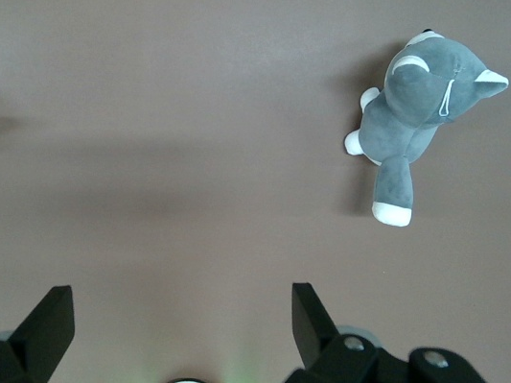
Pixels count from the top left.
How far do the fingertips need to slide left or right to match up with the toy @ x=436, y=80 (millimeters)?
right by 291 mm
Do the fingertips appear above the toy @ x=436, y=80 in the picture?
no
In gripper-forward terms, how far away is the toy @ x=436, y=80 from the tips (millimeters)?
approx. 294 mm
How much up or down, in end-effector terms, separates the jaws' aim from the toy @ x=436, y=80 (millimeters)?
up by 116 mm
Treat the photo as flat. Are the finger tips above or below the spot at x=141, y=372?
above
